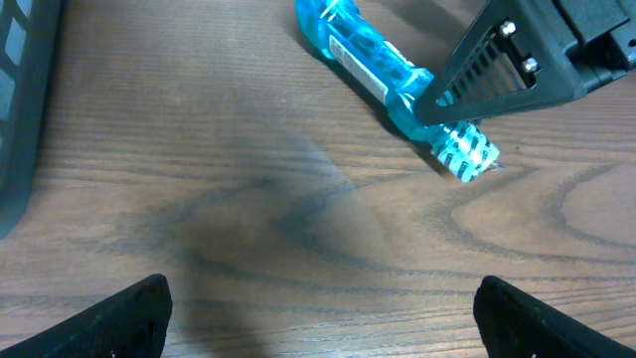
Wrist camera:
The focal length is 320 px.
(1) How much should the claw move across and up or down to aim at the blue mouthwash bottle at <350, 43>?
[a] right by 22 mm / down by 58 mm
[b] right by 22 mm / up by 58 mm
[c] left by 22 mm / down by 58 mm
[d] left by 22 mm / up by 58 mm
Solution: b
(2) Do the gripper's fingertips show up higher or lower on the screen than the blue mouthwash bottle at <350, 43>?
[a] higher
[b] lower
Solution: b
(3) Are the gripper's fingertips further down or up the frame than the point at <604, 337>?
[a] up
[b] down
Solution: a
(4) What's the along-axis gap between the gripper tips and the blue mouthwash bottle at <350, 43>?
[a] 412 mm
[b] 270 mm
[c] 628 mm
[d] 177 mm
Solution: d
